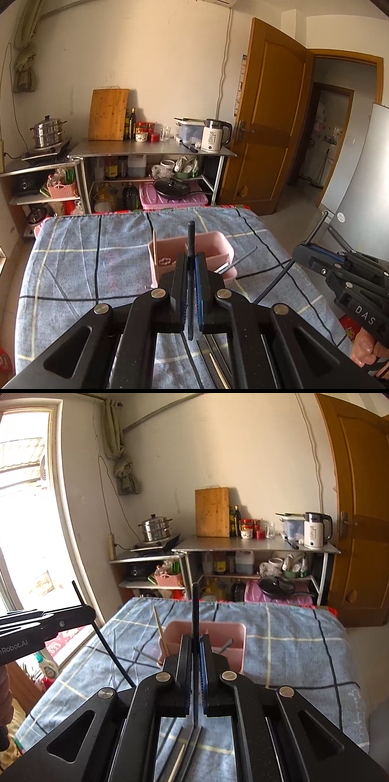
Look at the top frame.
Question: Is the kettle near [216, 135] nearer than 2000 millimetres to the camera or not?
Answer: Yes

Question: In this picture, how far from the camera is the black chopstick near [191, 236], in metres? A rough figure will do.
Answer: 0.13 metres

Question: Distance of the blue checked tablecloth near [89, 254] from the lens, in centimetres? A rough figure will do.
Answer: 41 centimetres

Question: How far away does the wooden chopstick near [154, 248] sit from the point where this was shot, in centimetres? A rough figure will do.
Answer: 29 centimetres

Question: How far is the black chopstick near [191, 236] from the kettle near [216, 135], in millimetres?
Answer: 1216 millimetres

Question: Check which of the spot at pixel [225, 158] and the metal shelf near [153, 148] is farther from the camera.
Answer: The spot at pixel [225, 158]

